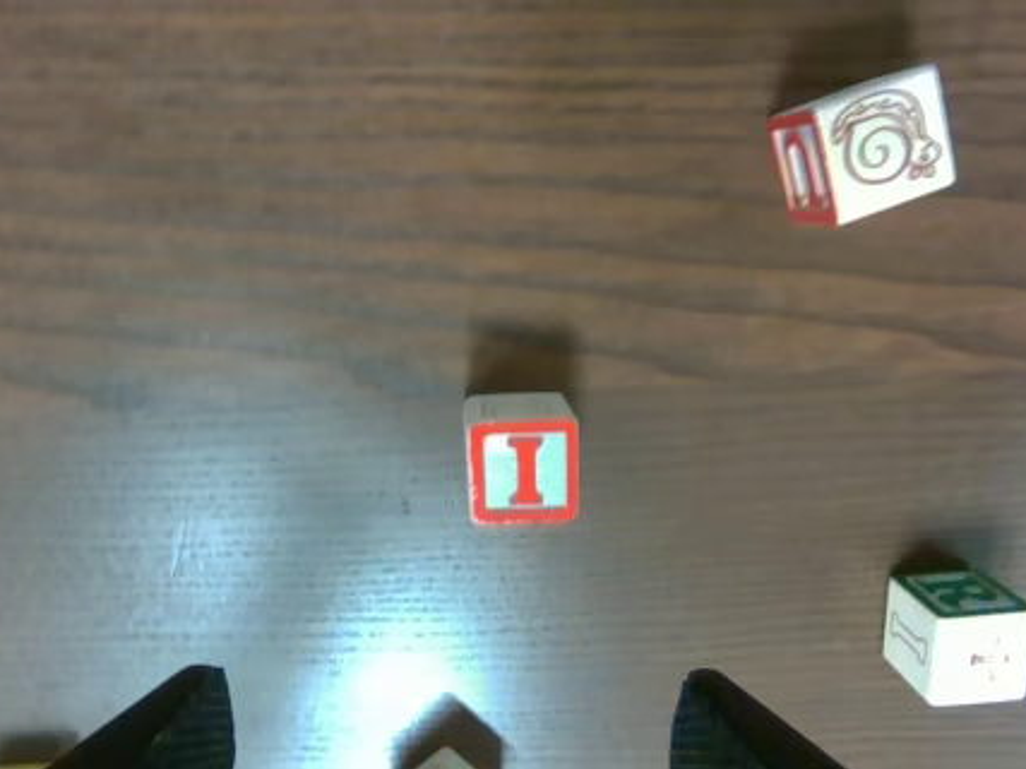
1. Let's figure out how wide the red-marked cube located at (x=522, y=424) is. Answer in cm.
3.0
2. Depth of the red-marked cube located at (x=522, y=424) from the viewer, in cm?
21.2
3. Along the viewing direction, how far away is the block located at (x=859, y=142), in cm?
19.1
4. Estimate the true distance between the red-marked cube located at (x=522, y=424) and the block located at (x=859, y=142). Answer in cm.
10.9
